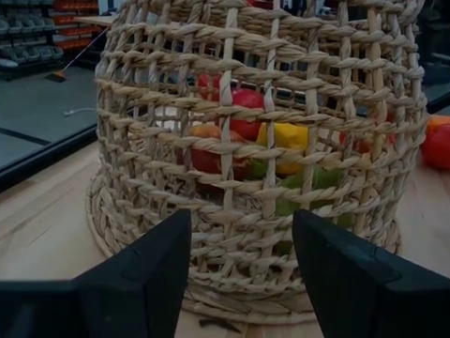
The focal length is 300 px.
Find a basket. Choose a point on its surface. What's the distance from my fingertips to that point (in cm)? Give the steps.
Where the fingertips would meet: pixel (246, 224), depth ≈ 11.0 cm
Basket: pixel (330, 69), depth ≈ 20.3 cm
Ahead = object depth − fingertip depth = 20.3 − 11.0 = 9.3 cm
Right of the fingertips ≈ 6.5 cm
Down from the fingertips ≈ -8.7 cm
Straight-line distance = √(ahead² + right² + down²) = √(9.3² + 6.5² + (-8.7)²) = 14.3 cm
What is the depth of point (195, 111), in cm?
19.0
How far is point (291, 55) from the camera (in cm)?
19.0
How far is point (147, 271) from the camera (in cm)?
6.3
